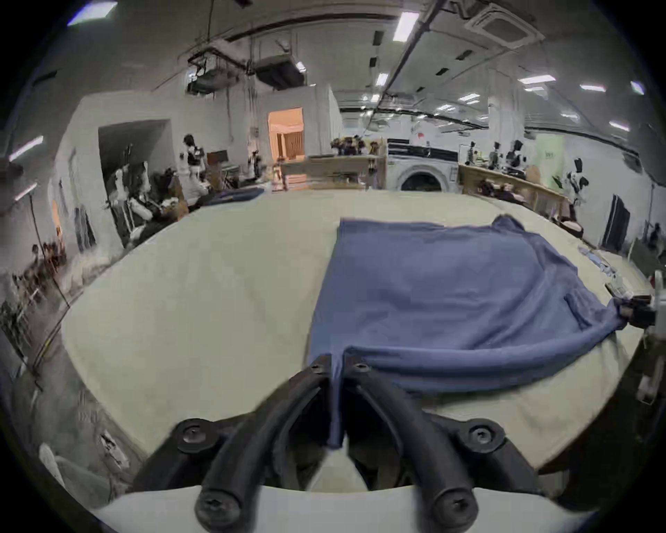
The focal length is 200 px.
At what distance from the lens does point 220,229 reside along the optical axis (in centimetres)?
52.5

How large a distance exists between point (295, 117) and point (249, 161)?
3.27 m

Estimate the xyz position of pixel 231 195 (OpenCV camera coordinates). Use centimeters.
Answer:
(-50.2, -35.3, 85.5)

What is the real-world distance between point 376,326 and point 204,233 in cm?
56.7

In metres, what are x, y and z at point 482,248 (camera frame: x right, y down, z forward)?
(0.307, -0.038, 0.331)

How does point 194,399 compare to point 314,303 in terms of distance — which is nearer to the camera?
point 194,399

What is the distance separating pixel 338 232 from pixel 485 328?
349 mm

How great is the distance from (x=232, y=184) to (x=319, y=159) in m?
3.11

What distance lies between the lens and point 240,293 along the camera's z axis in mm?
279

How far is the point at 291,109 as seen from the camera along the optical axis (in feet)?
15.17

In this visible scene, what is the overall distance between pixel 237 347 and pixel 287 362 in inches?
2.54

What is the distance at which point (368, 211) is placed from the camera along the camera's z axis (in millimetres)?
601

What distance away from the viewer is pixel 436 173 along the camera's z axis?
125.0 centimetres

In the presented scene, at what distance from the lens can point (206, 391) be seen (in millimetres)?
146

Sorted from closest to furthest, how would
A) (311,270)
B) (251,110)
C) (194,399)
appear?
(194,399) < (311,270) < (251,110)

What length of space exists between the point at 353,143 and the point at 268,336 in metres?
2.94

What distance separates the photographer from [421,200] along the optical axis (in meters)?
0.76

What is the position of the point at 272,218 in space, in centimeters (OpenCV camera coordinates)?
(-18.7, -15.0, 57.8)

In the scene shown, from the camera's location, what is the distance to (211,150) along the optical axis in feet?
13.18

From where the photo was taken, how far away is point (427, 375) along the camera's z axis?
12.1cm

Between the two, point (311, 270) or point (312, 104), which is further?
point (312, 104)

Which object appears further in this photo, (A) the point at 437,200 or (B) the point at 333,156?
(B) the point at 333,156

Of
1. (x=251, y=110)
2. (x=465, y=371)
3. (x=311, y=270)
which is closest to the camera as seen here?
(x=465, y=371)
